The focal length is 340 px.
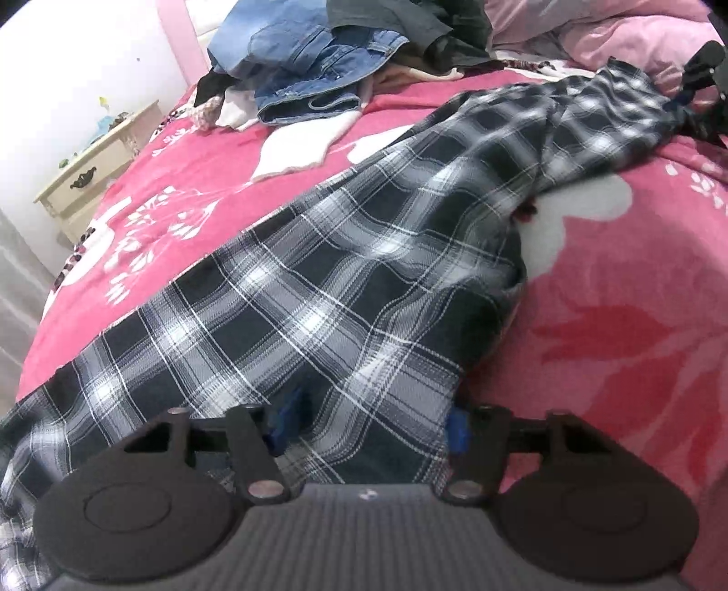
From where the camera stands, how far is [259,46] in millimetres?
364

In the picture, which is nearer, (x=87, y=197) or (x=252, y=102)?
(x=252, y=102)

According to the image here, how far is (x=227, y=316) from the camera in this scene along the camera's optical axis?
0.599 feet

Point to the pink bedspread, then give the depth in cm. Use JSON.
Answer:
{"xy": [627, 328], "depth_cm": 13.9}

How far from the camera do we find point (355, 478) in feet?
0.398

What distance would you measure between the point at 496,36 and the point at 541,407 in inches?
27.32

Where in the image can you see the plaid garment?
[345,282]

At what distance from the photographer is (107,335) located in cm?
18.0

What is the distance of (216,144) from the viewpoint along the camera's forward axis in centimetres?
43.3

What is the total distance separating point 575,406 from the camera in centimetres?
12.6

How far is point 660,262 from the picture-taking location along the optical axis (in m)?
0.155

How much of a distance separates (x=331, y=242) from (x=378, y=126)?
0.720 feet

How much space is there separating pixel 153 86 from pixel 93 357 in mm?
1491

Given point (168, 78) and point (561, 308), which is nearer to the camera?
point (561, 308)

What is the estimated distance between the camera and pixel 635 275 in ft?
0.509

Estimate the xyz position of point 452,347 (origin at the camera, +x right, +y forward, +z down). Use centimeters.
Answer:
(3.3, 13.4, 1.4)

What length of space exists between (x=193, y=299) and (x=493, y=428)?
0.604ft

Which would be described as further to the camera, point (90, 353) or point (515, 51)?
point (515, 51)

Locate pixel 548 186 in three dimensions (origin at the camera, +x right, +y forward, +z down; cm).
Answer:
(13.2, 21.3, -9.4)
